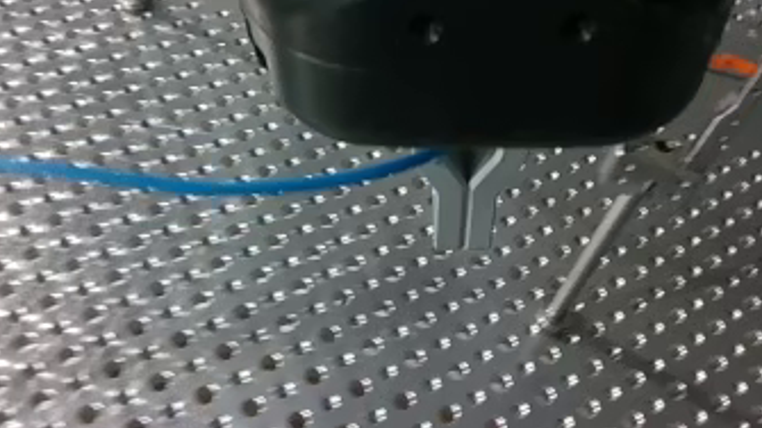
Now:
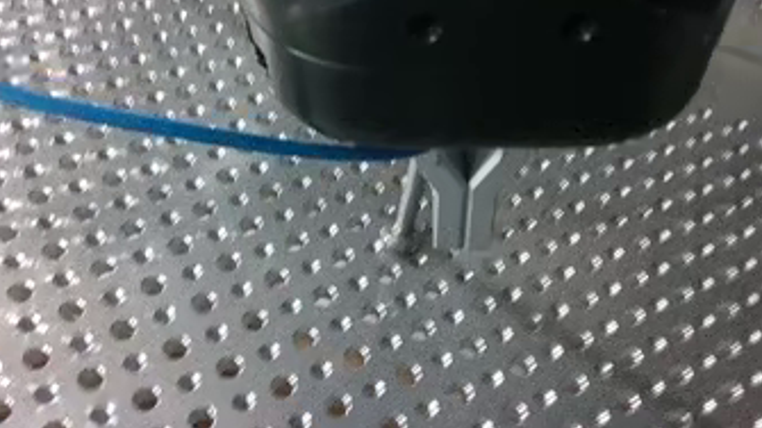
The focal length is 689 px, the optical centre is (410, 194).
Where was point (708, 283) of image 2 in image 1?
[737, 313]
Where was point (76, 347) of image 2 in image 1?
out of view
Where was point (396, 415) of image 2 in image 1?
out of view
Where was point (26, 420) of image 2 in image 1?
out of view
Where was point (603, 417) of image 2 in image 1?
out of view
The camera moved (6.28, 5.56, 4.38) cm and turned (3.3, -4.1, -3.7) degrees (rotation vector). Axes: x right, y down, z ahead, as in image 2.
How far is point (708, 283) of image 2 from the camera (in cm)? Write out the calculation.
Match in image 1: (737, 313)
Lens distortion: small
Corrected for the turn = (737, 313) rotated by (-3.3, 4.1, 3.7) degrees = (794, 383)
Parallax in y = 383 − 283 = 100 px
Pixels from centre = 383 − 194 = 189 px
Depth = (focal length × move down − pixels from centre × move ahead) ÷ parallax = (689 × 5.56 − 189 × 4.38) ÷ 100 = (3830.84 − 827.82) ÷ 100 = 3003.02 ÷ 100 = 30.0 cm
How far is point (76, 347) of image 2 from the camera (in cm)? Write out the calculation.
Match in image 1: out of view, so can't triangulate
Depth ≈ 23.8 cm
